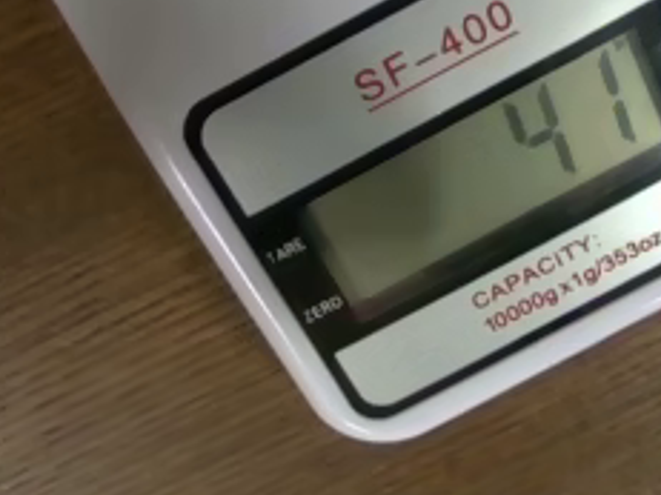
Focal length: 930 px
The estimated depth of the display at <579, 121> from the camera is 128 millimetres.
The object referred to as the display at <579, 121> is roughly 51 millimetres long.
